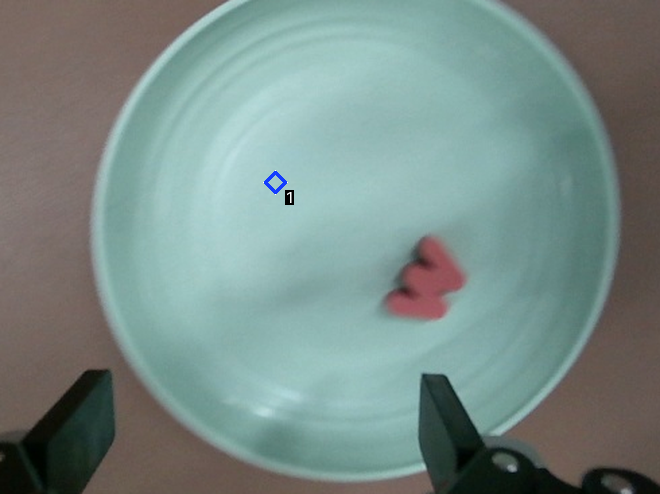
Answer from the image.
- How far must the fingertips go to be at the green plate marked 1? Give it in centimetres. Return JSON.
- {"answer_cm": 8.3}
